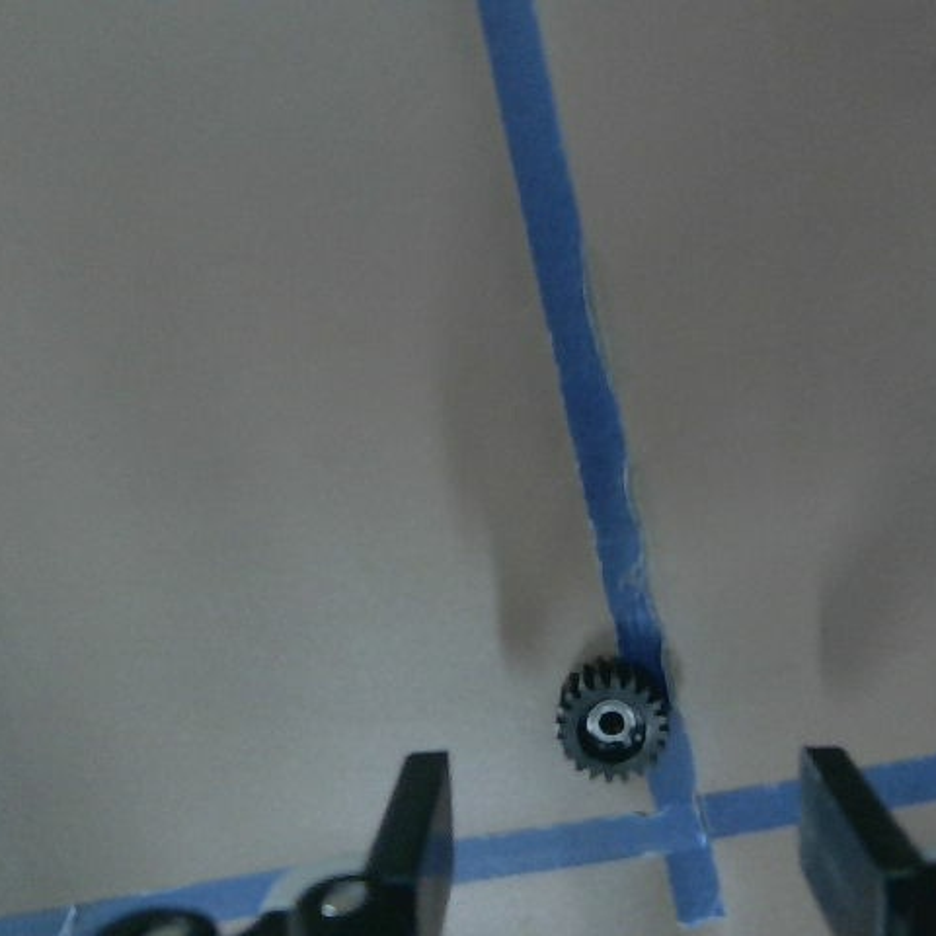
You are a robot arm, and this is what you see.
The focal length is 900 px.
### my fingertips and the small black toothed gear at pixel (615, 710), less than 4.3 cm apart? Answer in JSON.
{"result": true}

